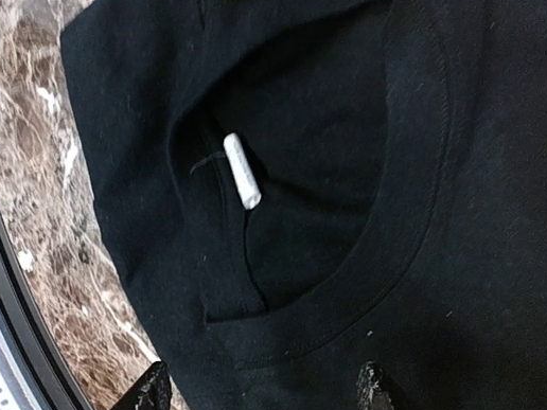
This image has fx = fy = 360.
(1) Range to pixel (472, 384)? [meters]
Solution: 0.112 m
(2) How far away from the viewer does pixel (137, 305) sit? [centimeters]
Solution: 15.8 cm
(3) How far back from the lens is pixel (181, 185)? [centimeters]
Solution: 15.2 cm
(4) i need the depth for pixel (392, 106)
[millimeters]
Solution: 126 mm
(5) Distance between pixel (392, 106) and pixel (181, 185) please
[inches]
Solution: 3.6 in
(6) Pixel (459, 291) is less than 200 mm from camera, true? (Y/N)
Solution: Y
